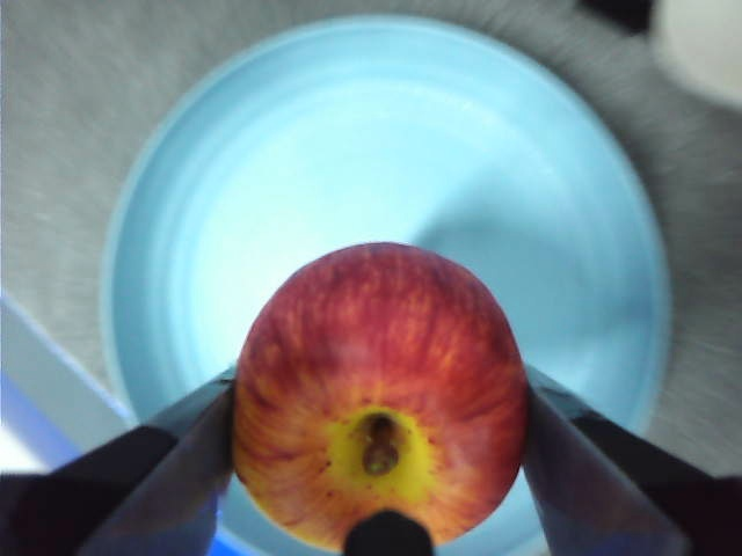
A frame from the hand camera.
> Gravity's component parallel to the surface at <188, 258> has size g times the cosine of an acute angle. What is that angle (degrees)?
About 74°.
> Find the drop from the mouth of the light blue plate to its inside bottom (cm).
About 2.1 cm.
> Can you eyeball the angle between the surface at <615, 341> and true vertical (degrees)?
About 53°.
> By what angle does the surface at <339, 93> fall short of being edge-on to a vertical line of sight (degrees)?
About 65°.
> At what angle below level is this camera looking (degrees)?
About 77°.
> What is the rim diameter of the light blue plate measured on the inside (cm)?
About 19.0 cm.
